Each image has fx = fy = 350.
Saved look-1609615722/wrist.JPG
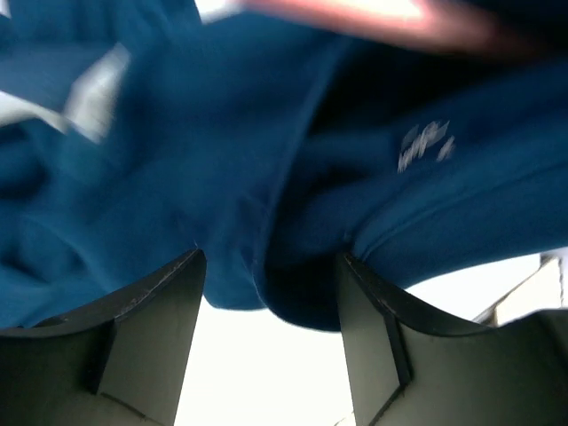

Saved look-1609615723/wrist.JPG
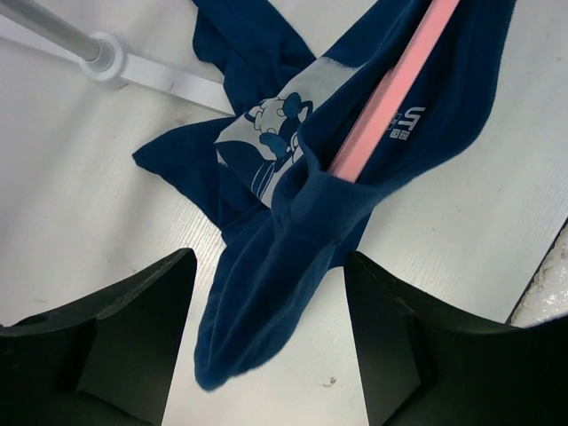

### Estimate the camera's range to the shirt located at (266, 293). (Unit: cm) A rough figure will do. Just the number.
15

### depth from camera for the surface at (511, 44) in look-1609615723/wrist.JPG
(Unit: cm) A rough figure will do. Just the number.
38

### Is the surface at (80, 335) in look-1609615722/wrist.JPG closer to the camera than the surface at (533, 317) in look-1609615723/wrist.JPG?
yes

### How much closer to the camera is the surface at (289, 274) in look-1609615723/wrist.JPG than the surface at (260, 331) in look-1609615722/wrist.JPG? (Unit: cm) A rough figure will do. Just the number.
14

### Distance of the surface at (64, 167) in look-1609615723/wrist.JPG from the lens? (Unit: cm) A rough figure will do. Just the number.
43

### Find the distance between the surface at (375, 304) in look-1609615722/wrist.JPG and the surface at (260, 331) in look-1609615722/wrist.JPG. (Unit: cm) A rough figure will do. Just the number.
22

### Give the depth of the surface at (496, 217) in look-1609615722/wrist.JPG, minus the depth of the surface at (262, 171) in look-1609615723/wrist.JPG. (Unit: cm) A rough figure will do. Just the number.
-25

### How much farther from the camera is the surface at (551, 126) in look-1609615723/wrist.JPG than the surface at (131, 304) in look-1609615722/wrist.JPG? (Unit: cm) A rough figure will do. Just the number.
29

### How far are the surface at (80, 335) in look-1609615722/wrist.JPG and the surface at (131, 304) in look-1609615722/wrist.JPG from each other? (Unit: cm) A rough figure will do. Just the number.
3

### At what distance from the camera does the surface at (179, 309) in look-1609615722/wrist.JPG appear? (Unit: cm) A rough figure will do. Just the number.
12

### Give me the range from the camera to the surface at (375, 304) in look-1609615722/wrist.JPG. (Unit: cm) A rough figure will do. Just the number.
9

